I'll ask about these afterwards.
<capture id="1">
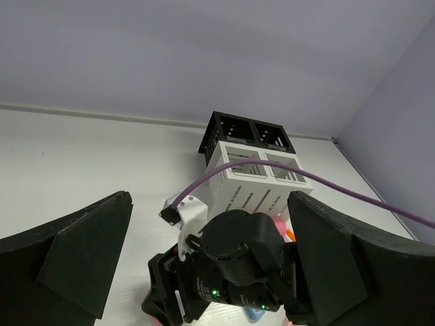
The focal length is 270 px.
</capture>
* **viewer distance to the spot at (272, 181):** 50cm
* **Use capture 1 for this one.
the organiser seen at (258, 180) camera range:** 49cm
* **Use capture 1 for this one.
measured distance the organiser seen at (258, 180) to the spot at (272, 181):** 3cm
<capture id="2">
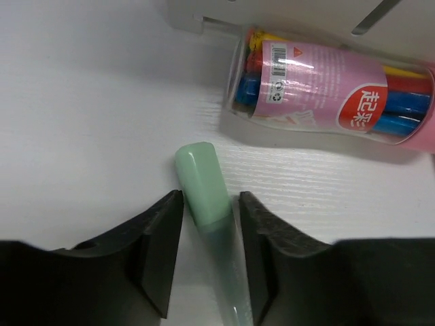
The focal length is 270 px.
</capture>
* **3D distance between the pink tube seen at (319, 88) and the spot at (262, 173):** 6cm
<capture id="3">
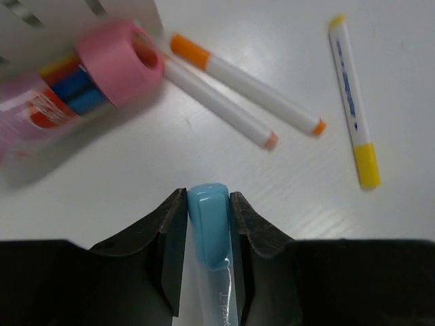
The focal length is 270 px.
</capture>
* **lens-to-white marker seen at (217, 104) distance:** 18cm
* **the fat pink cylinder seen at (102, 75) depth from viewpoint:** 15cm
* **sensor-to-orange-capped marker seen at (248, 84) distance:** 18cm
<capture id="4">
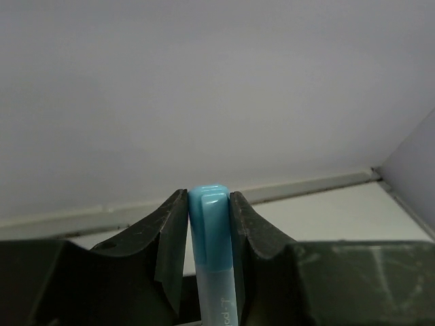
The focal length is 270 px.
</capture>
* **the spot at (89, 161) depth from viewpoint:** 29cm
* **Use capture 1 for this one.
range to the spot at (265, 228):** 25cm
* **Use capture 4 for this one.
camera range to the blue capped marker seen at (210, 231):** 13cm
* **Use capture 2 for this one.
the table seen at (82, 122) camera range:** 15cm
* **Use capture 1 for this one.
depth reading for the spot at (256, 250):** 25cm
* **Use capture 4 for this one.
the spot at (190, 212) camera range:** 14cm
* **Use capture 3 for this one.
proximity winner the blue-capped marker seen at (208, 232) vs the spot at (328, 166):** the blue-capped marker seen at (208, 232)
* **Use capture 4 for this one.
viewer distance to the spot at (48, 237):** 30cm
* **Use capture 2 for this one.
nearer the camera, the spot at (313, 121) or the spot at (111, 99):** the spot at (313, 121)
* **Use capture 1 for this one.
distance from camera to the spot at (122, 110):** 72cm
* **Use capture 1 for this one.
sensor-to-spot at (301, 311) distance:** 26cm
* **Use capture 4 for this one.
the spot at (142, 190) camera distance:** 35cm
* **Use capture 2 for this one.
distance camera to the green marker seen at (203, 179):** 14cm
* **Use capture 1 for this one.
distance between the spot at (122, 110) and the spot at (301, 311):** 65cm
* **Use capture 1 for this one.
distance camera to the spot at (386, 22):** 76cm
